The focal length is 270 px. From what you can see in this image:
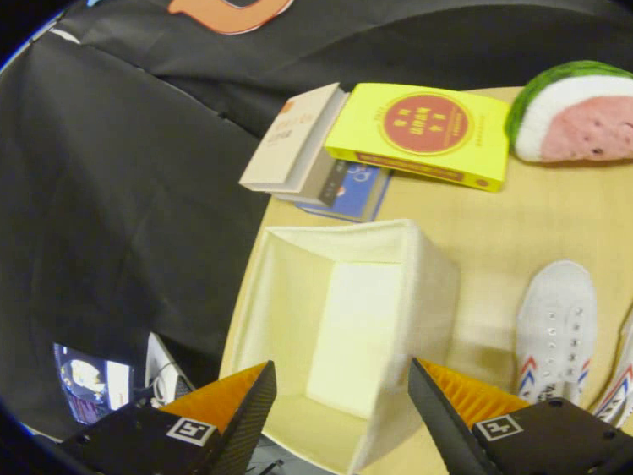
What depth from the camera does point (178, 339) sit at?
0.920 metres

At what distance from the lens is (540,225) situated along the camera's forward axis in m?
0.257

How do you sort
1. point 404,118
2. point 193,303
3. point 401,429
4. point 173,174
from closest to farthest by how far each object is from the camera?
point 401,429
point 404,118
point 173,174
point 193,303

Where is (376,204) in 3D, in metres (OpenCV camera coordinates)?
(0.096, -0.062, 0.430)

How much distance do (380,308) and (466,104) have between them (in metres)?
0.381

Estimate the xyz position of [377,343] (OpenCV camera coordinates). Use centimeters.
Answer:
(7.9, 16.4, 33.5)

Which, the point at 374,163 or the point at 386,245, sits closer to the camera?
the point at 386,245

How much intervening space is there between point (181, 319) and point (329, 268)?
799mm

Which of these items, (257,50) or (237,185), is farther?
(237,185)

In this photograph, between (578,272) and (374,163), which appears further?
(374,163)

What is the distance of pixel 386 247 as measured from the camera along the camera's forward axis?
0.940 ft

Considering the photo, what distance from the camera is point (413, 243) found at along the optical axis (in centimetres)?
19.9

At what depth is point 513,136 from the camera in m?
0.273

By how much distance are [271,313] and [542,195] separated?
1.336 ft

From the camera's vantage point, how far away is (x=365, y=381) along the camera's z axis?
320 millimetres

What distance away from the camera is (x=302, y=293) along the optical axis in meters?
0.378

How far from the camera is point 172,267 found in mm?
864

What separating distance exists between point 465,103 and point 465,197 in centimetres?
17.8

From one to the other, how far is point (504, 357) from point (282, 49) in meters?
0.789

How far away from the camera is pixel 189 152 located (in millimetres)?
794

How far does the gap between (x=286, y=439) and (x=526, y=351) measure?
0.959ft

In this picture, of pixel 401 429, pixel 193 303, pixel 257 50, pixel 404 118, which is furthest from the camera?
pixel 193 303

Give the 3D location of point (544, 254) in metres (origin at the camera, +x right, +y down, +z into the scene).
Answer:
(0.272, 0.022, 0.242)
